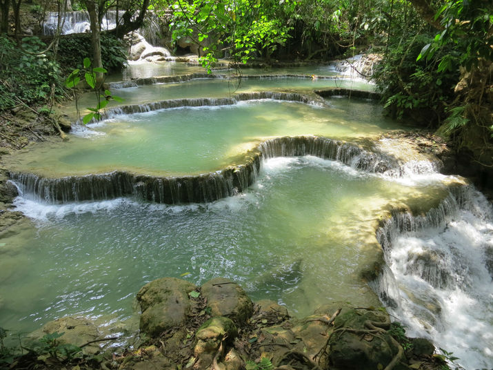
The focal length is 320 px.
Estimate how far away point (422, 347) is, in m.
2.229
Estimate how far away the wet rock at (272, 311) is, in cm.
313.1
